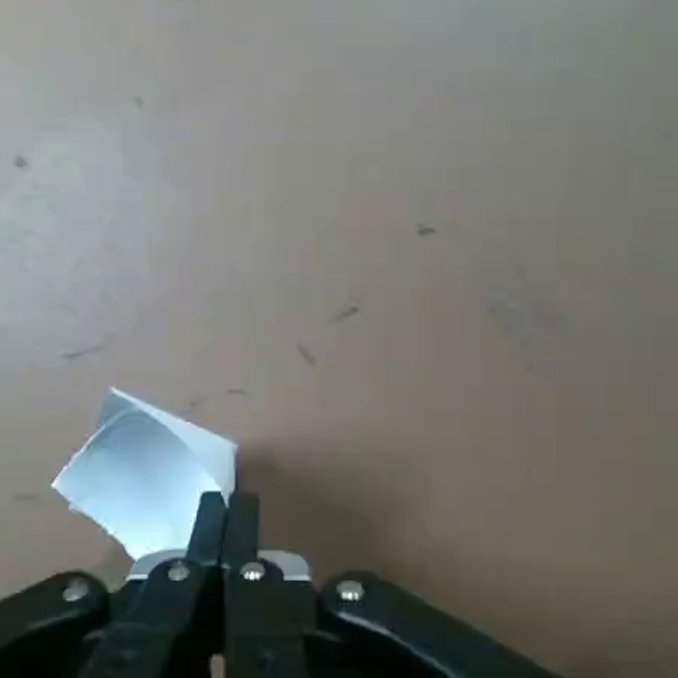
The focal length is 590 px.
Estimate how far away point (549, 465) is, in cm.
16.7
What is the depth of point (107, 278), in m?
0.218
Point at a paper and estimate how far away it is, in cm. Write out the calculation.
Location: (139, 476)
Edges: (113, 534), (184, 420)
Span in the image = √((184 − 113)² + (534 − 420)²) = 134 px
True span ≈ 4.0 cm
Depth = focal length × true span / span in the image = 590 × 4.0 / 134 = 17.6 cm
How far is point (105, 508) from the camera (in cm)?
17.9
